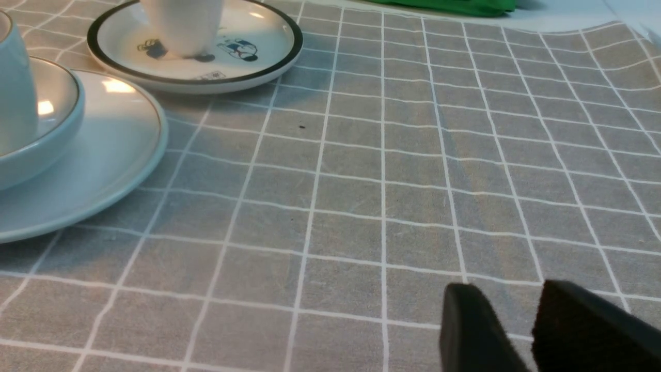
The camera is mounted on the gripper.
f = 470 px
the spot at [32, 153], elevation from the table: 5 centimeters
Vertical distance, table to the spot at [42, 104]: 4 centimeters
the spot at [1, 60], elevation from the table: 9 centimeters
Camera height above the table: 23 centimeters
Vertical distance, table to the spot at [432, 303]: 0 centimeters
